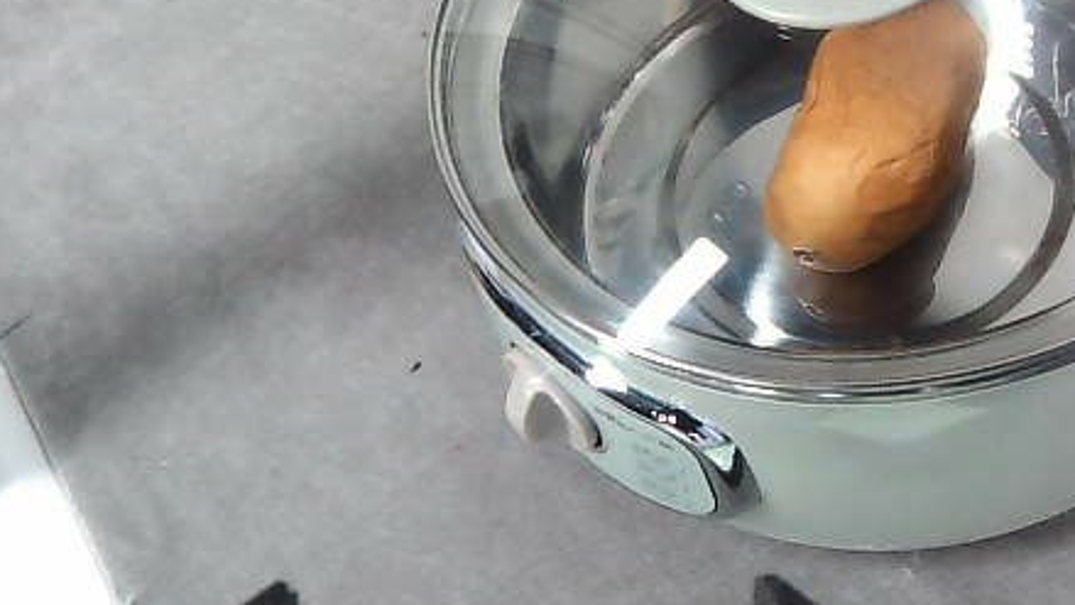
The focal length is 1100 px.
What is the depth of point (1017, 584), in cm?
35.3
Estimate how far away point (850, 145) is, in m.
0.324
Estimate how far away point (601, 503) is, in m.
0.405
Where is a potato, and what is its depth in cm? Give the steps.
Pixel: (868, 172)
Edge pixels: (800, 104), (964, 163)
Apparent size = √((964 − 800)² + (163 − 104)²) = 174 px
Real size ≈ 5.2 cm
Distance = focal length × real size ÷ apparent size = 1100 × 5.2 ÷ 174 = 32.9 cm
